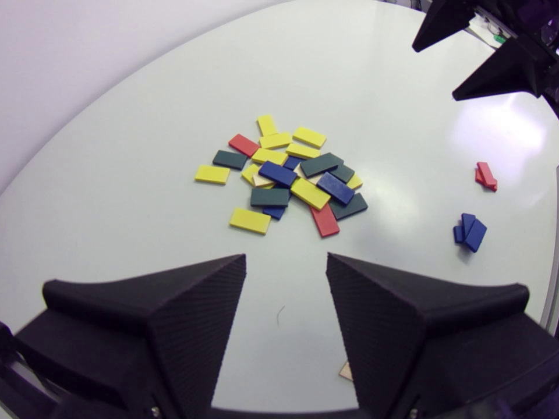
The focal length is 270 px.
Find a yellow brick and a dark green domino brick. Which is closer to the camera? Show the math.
Yellow brick: pixel (250, 220), depth ≈ 28.8 cm
Dark green domino brick: pixel (227, 159), depth ≈ 33.5 cm
Compare the depths: 28.8 < 33.5
Closer to the camera: yellow brick
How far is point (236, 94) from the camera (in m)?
0.415
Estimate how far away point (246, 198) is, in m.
0.308
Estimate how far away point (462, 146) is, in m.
0.350
